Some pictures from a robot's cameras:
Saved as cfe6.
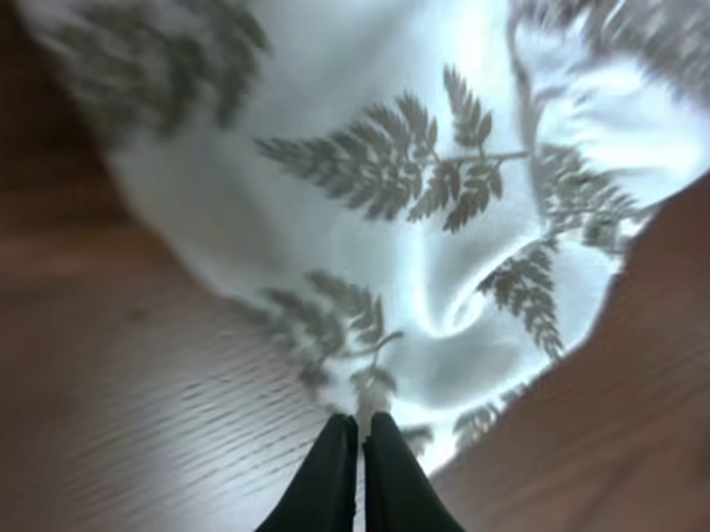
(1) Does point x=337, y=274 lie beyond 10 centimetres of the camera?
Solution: Yes
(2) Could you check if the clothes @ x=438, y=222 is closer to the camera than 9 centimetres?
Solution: No
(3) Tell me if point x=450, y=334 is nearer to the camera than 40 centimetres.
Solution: Yes
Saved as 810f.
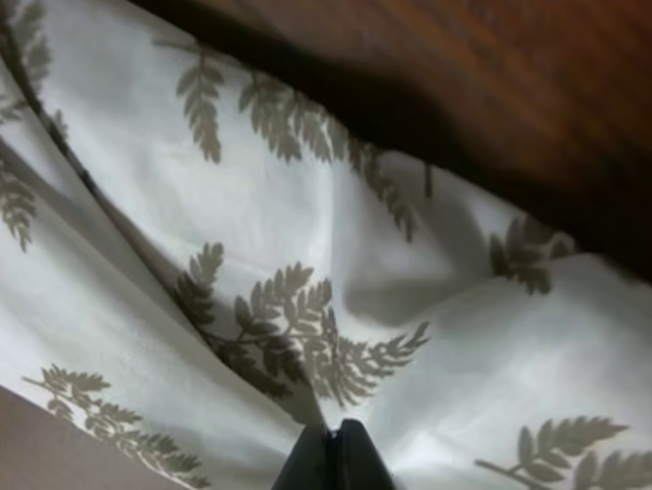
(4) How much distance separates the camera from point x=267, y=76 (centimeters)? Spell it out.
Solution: Fourteen centimetres
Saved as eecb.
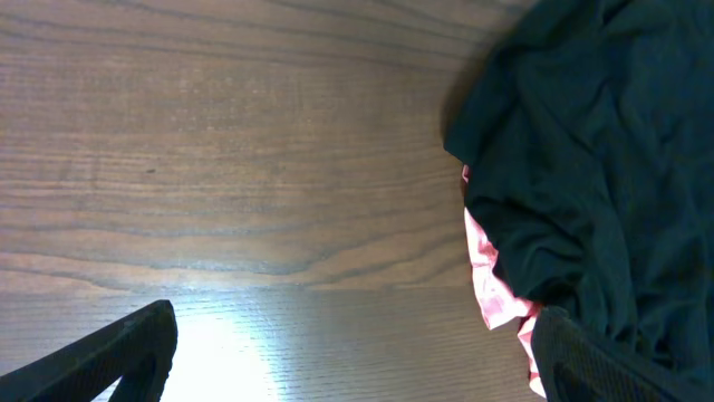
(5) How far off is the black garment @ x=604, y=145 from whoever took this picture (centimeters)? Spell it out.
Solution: Thirty-one centimetres
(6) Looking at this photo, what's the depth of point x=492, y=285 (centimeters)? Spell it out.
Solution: Thirty-two centimetres
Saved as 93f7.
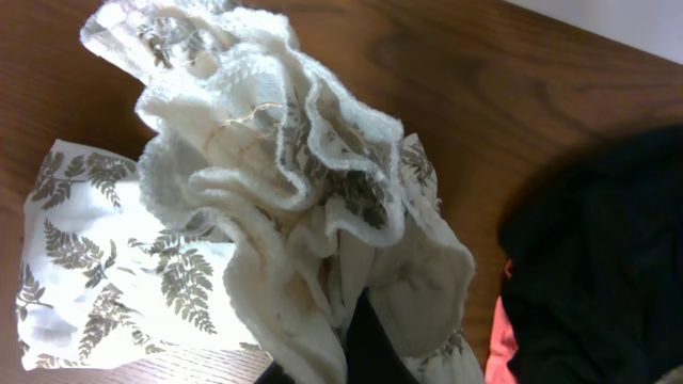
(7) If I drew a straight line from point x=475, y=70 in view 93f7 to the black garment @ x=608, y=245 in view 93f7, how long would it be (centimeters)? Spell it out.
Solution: Twenty centimetres
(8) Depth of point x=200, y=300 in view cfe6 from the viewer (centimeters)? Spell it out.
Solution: Sixteen centimetres
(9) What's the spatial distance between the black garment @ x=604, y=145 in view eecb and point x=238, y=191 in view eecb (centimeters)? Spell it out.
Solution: Thirty-two centimetres
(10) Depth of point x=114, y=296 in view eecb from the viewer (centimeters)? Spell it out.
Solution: Twenty-nine centimetres
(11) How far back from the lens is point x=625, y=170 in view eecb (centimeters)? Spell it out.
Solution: Thirty-one centimetres
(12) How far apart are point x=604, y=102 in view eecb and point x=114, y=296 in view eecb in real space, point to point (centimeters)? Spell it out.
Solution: Forty-four centimetres
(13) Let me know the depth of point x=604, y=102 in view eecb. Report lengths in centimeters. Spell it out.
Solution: Thirty-one centimetres
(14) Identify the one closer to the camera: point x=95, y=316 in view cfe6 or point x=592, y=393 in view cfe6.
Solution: Point x=95, y=316 in view cfe6
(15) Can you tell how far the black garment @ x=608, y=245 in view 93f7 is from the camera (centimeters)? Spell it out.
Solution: Thirty-one centimetres
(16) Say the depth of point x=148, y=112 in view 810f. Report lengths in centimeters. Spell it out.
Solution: Fourteen centimetres
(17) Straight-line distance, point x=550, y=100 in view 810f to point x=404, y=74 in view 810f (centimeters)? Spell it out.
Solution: Four centimetres
